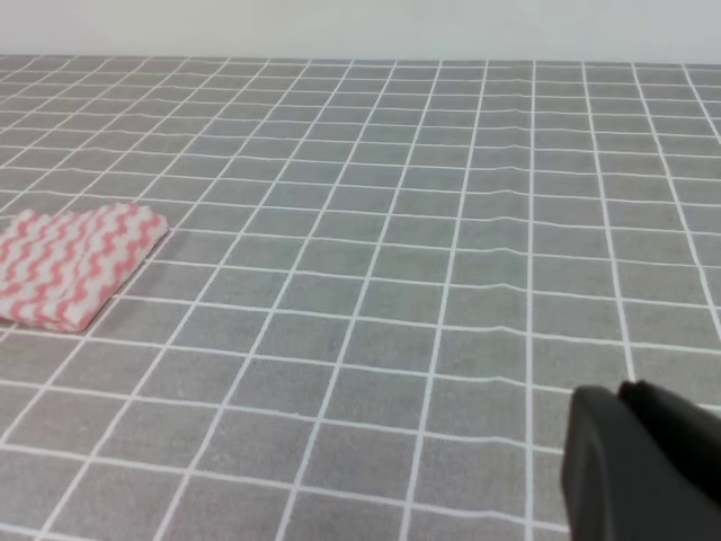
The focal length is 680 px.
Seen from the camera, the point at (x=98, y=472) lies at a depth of 29.9cm.
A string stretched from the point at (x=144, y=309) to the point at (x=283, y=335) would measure 8.7cm.
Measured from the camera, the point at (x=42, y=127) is 64.1cm away.
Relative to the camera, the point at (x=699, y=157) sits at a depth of 51.5cm.
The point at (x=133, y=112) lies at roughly 66.2cm from the camera.
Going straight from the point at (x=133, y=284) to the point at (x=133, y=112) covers 30.6cm.
